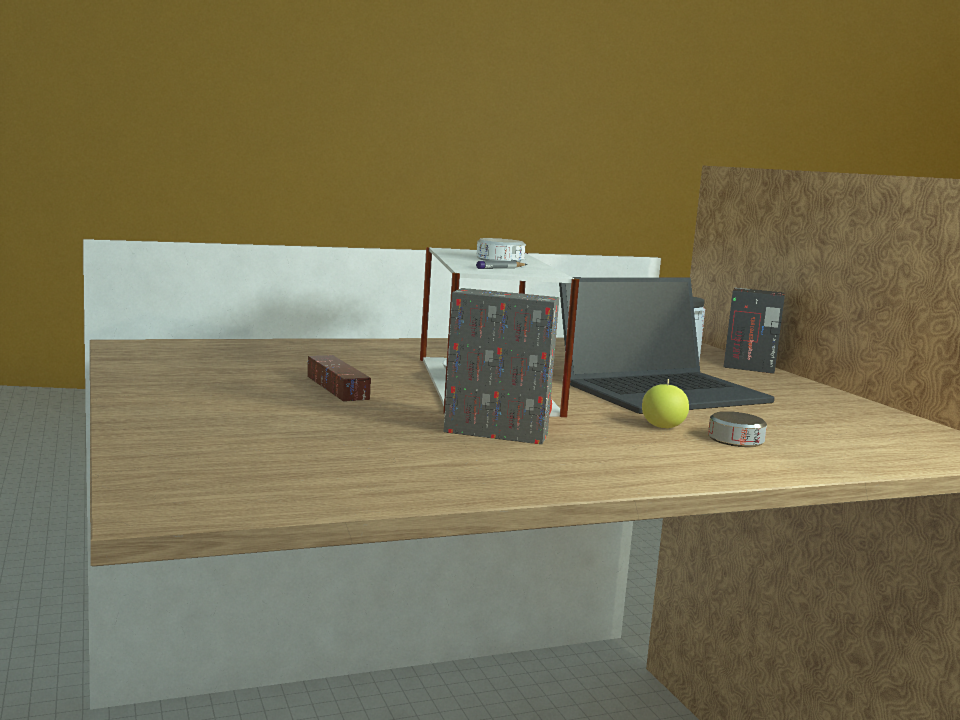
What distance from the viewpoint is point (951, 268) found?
1661 mm

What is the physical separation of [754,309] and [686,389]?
1.168 ft

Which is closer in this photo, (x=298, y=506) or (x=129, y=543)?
(x=129, y=543)

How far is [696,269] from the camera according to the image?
2.360 meters

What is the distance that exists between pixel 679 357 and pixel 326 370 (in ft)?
2.328

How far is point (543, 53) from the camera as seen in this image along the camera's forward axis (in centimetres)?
490.0

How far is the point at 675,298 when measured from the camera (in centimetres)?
192.0

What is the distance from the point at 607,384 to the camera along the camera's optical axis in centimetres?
175.6

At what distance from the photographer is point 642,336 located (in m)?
1.870

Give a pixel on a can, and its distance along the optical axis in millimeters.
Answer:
(737, 429), 1448 millimeters

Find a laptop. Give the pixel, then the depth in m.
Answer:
(642, 343), 1.868 m

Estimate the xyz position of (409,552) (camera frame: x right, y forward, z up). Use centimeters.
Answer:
(-17.8, 245.6, -48.7)

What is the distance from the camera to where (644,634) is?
2.790 m

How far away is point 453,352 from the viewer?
139.8cm

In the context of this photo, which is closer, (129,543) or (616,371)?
(129,543)

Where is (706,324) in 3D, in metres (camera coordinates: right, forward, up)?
(0.542, 2.324, 0.085)

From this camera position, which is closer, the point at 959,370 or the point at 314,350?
the point at 959,370

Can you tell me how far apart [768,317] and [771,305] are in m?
0.026

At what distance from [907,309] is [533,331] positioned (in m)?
0.797
